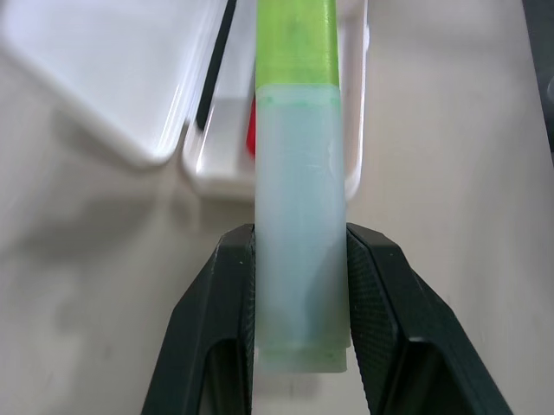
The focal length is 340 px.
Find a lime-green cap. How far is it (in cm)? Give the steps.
Pixel: (297, 29)
Edges: (257, 44), (337, 44)
Apparent size = 337 − 257 = 80 px
Actual size ≈ 2.4 cm
Depth = focal length × actual size / apparent size = 340 × 2.4 / 80 = 10.2 cm
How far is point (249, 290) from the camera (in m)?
0.068
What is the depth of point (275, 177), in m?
0.093
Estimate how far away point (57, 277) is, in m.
0.161
